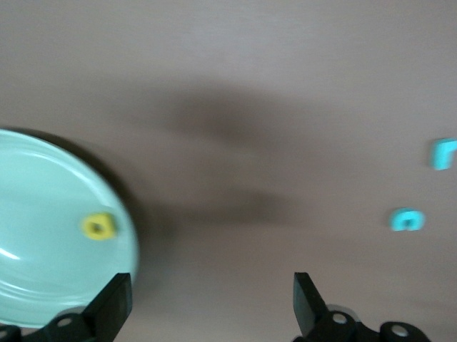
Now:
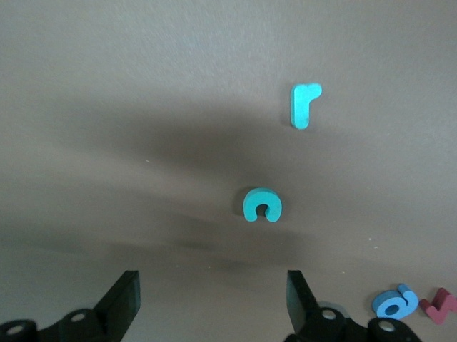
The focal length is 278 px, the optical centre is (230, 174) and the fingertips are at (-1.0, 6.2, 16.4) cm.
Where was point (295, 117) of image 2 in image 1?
[437, 163]
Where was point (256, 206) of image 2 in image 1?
[405, 221]
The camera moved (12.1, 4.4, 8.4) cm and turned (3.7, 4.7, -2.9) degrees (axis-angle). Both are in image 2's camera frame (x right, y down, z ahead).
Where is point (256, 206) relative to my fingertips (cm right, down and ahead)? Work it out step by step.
Match in image 1: (405, 221)
Lens distortion: small
Corrected for the turn = (405, 221) rotated by (-3.7, -4.7, 2.9) degrees = (374, 245)
Disparity in x = 374 − 256 = 118 px
Pixels from centre = 374 − 230 = 144 px
Depth = (focal length × move right − pixels from centre × move ahead) / disparity = (278 × 12.1 − 144 × 8.4) / 118 = (3363.8 − 1209.6) / 118 = 2154.2 / 118 = 18.3 cm
Right of the camera = (x − centre x) × depth / focal length = (256 − 230) × 18.3 / 278 = 1.7 cm
Down from the camera = (y − centre y) × depth / focal length = (206 − 174) × 18.3 / 278 = 2.1 cm
From the fingertips = (right, down, depth) − fingertips = (1.7, 2.1, 18.3) − (-1.0, 6.2, 16.4) = (2.7, -4.1, 1.9) cm
Between the fingers? no
